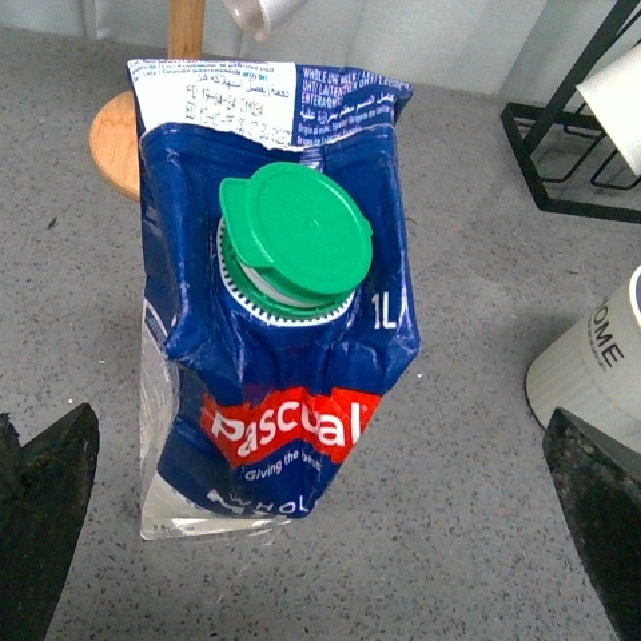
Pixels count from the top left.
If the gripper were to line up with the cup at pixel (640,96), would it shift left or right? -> It's right for the cup at pixel (640,96).
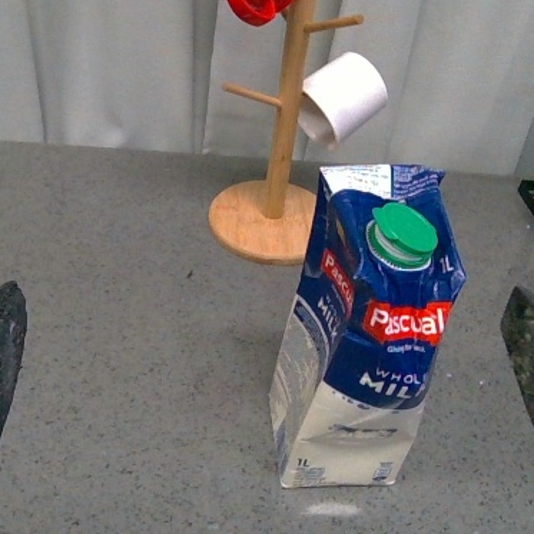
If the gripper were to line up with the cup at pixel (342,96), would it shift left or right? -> It's right for the cup at pixel (342,96).
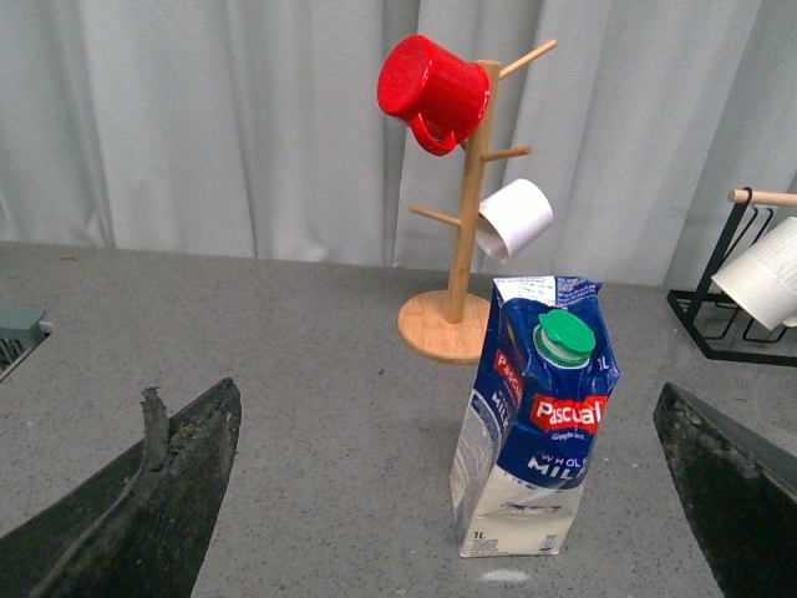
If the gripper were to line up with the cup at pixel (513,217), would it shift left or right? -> It's right for the cup at pixel (513,217).
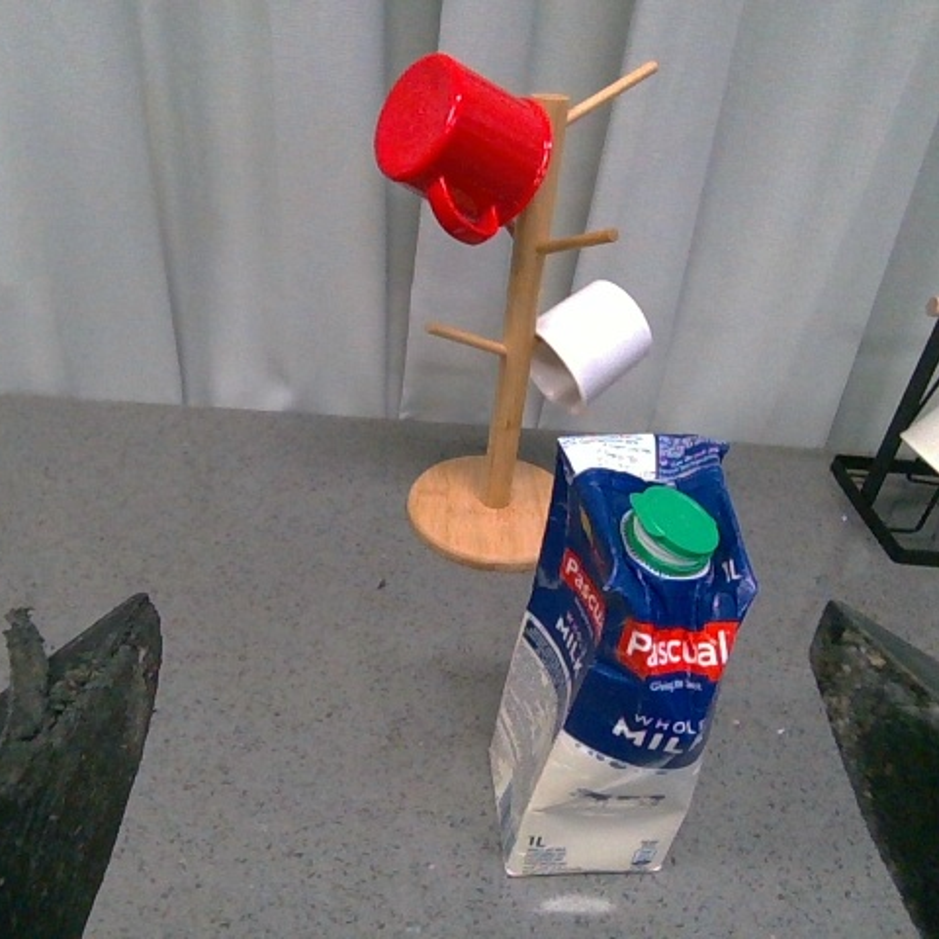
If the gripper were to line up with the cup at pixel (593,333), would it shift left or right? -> It's right for the cup at pixel (593,333).
